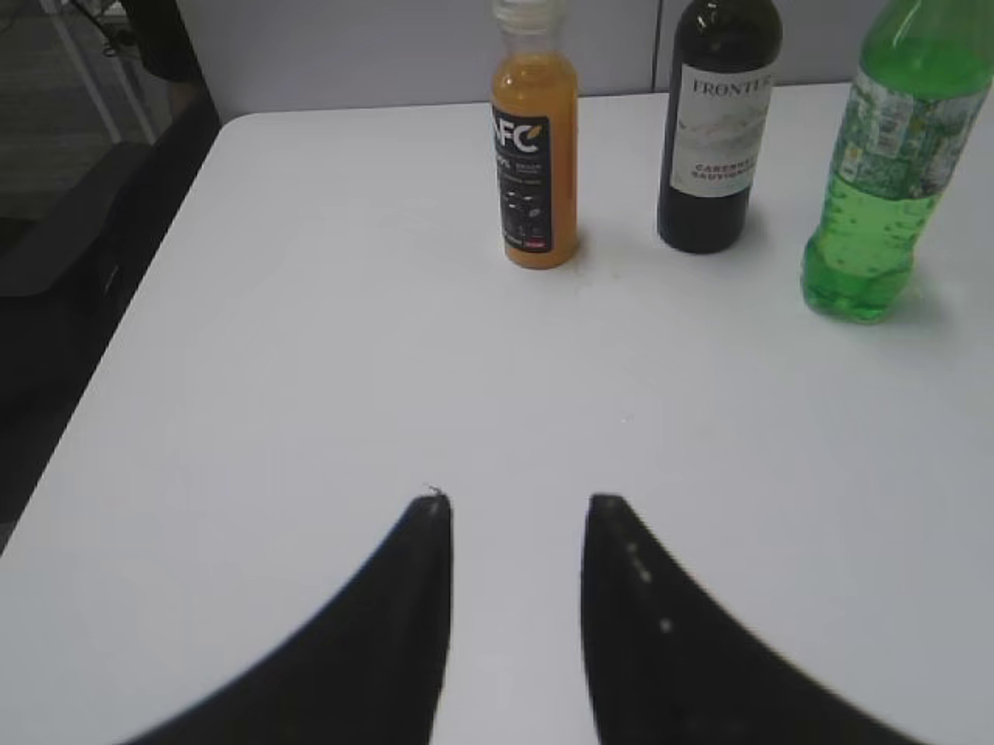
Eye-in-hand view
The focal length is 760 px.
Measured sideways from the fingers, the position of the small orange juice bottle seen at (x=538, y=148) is 0.017 metres right.
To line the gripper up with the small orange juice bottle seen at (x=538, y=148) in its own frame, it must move 0.027 metres up.
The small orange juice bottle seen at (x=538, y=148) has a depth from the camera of 0.457 metres.
